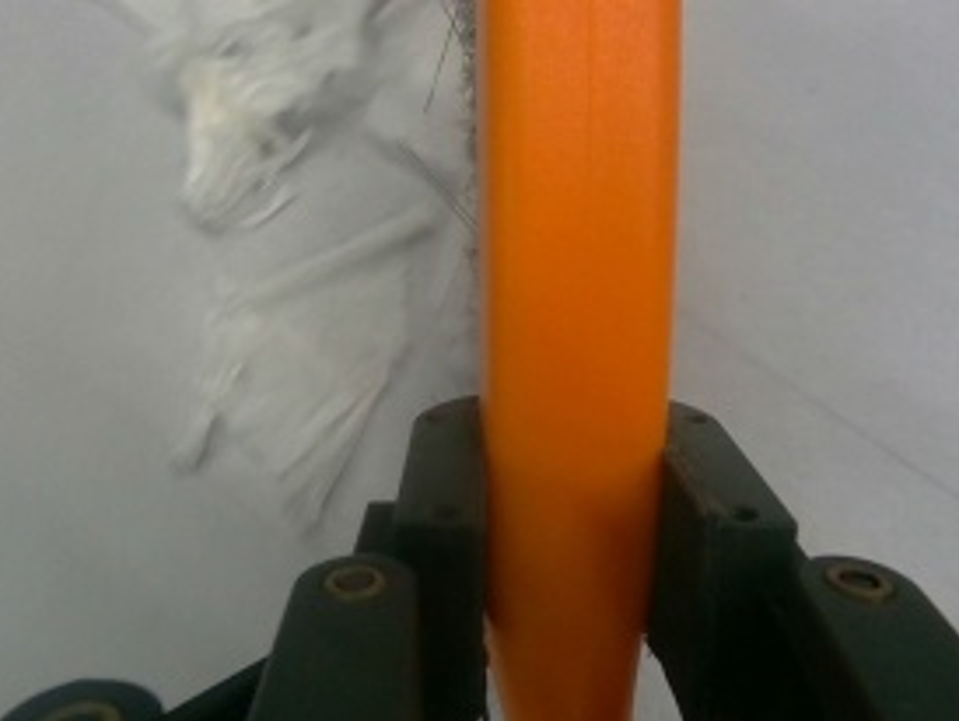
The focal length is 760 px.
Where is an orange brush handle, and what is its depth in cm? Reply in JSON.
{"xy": [579, 124], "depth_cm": 8.1}
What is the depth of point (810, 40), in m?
0.170
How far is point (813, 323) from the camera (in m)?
0.164
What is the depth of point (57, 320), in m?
0.178
